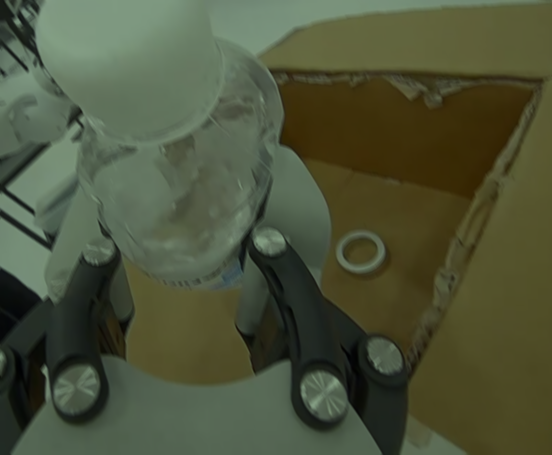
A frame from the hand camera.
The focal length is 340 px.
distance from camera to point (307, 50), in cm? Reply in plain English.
That's 38.3 centimetres.

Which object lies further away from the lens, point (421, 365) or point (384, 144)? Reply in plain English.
I'd go with point (384, 144).

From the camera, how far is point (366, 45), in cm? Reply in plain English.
It's 34.3 centimetres away.

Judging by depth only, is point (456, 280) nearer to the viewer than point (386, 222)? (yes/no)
yes

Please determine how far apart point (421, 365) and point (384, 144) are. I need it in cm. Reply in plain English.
Looks like 25.7 centimetres.

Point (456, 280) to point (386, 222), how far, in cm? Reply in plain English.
Around 21.1 centimetres.

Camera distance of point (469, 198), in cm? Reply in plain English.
Roughly 38.8 centimetres.

